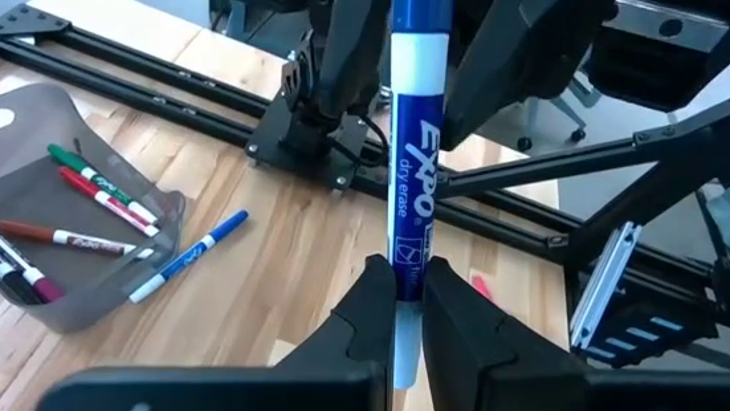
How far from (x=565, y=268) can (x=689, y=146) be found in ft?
0.715

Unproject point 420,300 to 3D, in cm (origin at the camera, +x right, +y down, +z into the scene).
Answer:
(1.3, 2.2, 9.9)

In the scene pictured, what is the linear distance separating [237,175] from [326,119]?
0.398ft

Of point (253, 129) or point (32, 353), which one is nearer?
point (32, 353)

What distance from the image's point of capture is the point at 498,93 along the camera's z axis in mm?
115

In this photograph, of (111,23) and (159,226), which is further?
(111,23)

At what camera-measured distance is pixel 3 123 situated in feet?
1.272

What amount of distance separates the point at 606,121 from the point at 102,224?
2318mm

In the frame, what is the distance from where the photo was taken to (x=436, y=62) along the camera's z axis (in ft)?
0.278

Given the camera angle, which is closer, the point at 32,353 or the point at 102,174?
the point at 32,353

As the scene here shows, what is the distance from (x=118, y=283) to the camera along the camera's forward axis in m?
0.357

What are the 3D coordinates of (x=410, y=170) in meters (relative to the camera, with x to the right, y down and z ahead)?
(0.010, -0.008, 0.093)

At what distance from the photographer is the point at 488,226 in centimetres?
53.1

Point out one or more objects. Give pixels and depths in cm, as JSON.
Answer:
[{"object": "blue marker", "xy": [414, 165], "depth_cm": 9.3}]

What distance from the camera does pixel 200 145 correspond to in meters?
0.499

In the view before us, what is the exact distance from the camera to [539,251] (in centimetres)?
53.8

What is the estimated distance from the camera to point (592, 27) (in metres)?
0.126

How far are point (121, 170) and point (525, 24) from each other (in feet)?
1.452
